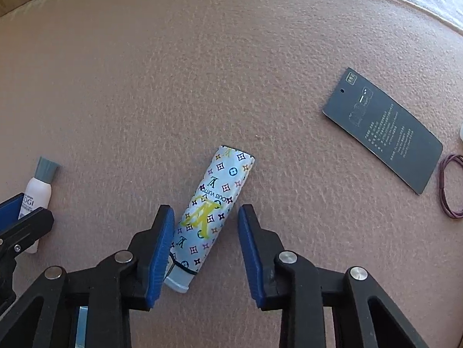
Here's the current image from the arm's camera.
Prompt: Set the gripper width for the patterned lighter: how wide is it in cm?
Response: 2.0 cm

Prompt: I need the actual distance from the card near (384, 130) to the patterned lighter near (212, 215), not the on-screen one. [cm]
Response: 12.3 cm

